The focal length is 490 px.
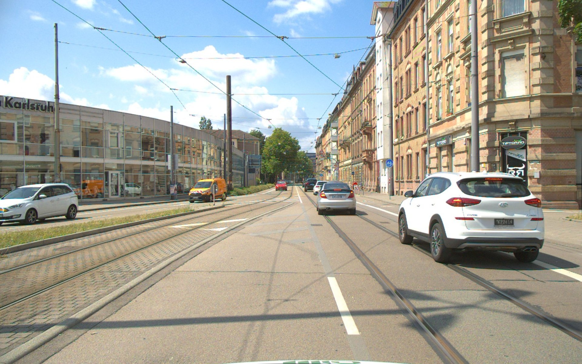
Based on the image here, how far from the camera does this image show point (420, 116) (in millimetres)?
36563

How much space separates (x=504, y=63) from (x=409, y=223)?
15.2 m

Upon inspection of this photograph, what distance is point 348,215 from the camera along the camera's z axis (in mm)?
20384

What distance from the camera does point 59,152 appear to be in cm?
3536

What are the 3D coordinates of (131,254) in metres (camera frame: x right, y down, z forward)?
(-3.45, 1.50, 10.30)

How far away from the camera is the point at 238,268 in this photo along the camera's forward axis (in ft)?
27.4

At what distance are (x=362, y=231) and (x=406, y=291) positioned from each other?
7458mm

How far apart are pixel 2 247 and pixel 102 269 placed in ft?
12.2

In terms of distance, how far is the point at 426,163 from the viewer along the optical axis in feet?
119

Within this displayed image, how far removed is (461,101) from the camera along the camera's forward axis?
89.4ft

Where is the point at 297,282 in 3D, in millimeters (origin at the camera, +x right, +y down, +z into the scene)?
(31, 1475, 7303)

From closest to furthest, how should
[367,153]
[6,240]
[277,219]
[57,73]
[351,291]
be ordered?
[351,291] < [6,240] < [277,219] < [57,73] < [367,153]

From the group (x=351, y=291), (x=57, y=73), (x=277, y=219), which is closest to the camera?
(x=351, y=291)

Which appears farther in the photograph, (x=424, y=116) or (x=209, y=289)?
(x=424, y=116)

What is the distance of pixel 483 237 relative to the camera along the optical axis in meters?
8.16

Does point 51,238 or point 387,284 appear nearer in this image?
point 387,284

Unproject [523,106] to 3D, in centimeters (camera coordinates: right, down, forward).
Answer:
(1045, -318, 2250)

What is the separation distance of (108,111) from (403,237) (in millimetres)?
34596

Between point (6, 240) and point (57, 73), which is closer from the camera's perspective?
point (6, 240)

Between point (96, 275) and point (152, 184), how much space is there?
51.2 meters

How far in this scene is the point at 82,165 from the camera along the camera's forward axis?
3822 cm

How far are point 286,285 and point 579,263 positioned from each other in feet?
17.9

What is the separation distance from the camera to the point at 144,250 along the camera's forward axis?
1079cm
